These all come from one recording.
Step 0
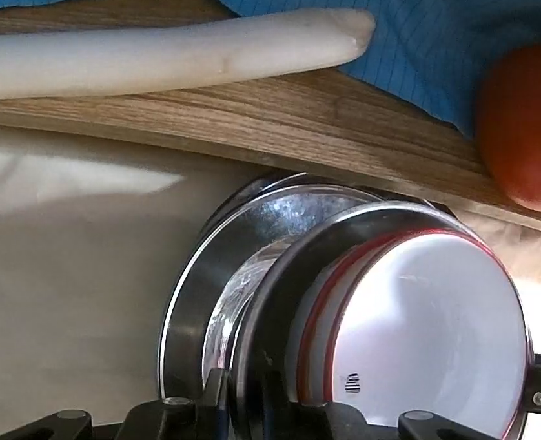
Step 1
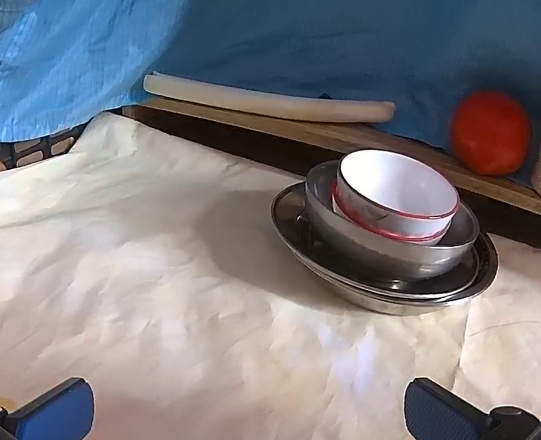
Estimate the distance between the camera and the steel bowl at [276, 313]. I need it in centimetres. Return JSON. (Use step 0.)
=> {"result_cm": 13.6}
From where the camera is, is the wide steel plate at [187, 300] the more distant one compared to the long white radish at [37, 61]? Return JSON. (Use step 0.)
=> {"result": true}
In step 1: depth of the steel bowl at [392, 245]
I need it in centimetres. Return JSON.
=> {"result_cm": 28.0}
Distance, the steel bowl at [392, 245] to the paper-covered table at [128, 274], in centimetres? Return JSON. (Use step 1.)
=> {"result_cm": 17.4}
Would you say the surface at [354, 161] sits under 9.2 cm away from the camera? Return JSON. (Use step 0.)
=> {"result": false}
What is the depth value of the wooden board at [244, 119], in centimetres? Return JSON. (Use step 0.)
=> {"result_cm": 16.1}
